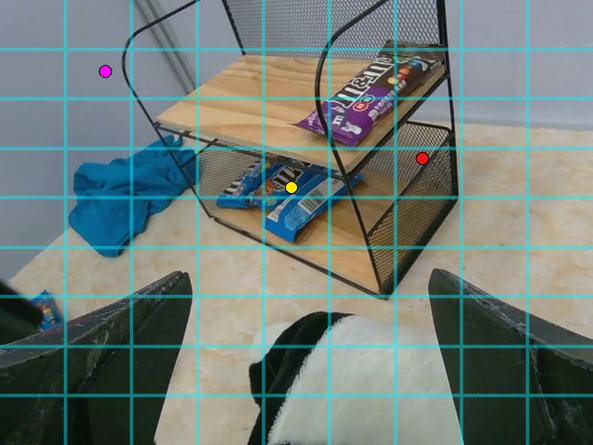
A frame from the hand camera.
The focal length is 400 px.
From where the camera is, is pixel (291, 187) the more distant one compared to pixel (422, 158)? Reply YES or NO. YES
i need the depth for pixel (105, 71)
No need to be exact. Somewhere near 757 millimeters.
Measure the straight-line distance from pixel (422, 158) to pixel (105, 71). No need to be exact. It's about 620 millimeters.
